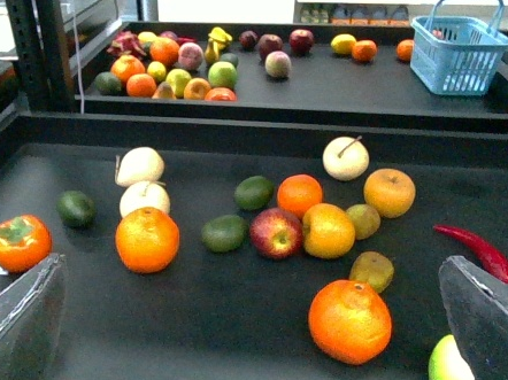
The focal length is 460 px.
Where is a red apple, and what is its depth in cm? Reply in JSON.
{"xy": [275, 232], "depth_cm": 71.3}
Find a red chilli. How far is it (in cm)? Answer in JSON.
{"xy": [494, 262], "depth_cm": 68.5}
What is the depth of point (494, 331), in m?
0.083
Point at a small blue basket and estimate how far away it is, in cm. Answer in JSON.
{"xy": [459, 63], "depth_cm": 129.2}
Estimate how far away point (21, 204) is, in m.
0.881
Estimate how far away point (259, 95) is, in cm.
133.9
